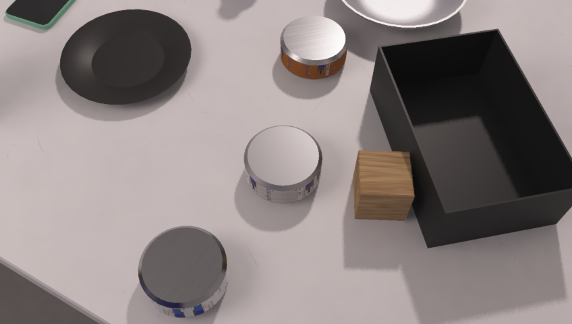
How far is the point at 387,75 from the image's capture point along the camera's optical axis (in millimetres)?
633

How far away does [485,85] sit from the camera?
713 mm

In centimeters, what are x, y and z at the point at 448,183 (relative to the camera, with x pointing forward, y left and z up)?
(63.6, -18.0, -2.4)

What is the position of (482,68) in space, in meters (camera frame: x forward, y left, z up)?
(0.712, -0.245, 0.116)

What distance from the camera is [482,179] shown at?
639mm

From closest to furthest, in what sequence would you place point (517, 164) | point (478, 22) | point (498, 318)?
1. point (498, 318)
2. point (517, 164)
3. point (478, 22)

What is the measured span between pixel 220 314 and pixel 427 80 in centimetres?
38.2

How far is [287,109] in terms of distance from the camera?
69.4cm

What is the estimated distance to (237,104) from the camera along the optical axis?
0.697m

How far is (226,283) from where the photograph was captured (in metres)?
0.562

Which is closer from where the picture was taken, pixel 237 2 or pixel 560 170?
pixel 560 170

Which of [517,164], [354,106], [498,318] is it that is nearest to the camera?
[498,318]

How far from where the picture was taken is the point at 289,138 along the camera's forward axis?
0.628m

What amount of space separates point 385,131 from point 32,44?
0.471 metres

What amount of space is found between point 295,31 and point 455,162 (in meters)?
0.253

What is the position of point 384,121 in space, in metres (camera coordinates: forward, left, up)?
(0.673, -0.115, 0.048)

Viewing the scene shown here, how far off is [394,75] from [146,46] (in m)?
0.320

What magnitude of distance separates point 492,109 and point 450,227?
8.00 inches

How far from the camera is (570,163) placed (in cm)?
56.7

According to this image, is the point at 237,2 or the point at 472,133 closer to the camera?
the point at 472,133

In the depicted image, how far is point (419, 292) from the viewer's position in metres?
0.569

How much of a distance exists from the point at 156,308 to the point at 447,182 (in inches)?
13.28
